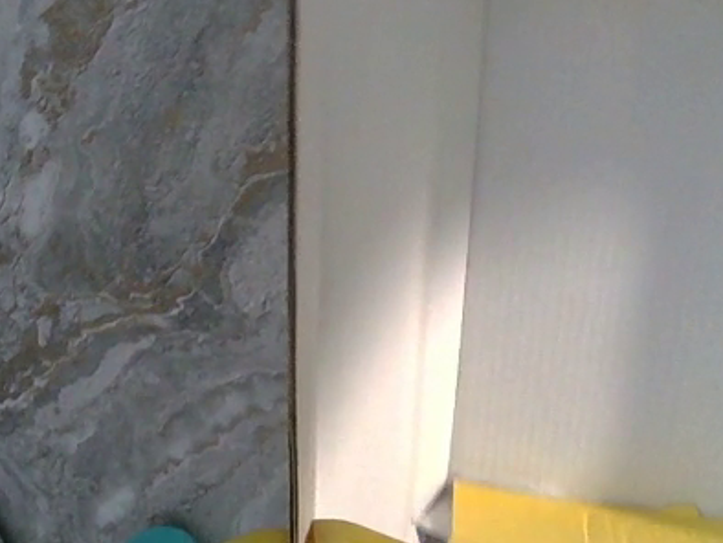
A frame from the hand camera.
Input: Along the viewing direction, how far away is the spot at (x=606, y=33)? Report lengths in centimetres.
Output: ~24.0 cm
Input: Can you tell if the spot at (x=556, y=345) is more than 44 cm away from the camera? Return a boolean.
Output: false
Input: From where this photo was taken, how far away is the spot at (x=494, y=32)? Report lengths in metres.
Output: ~0.246 m
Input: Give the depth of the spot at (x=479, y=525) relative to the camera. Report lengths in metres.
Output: ~0.269 m
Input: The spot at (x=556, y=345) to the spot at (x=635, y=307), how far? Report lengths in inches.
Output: ~1.2 in
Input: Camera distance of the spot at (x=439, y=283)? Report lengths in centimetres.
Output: ~26.0 cm
